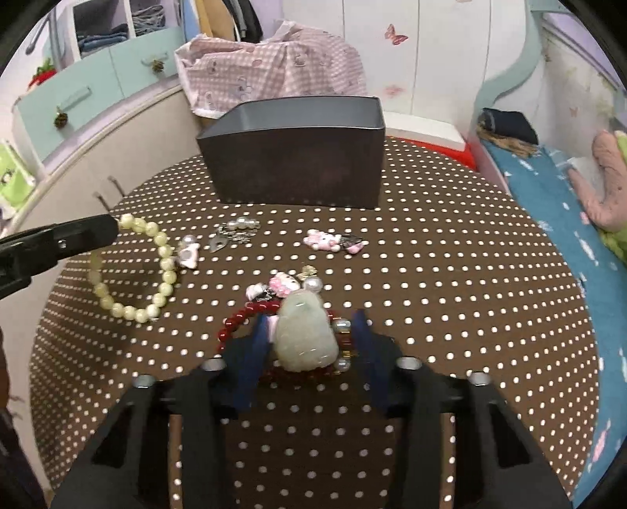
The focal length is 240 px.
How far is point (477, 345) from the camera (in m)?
0.111
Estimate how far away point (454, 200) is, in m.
0.186
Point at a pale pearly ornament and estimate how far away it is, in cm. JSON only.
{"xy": [305, 345], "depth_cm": 10.2}
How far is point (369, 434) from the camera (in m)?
0.092
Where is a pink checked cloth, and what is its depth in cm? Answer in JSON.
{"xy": [301, 60], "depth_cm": 55.9}
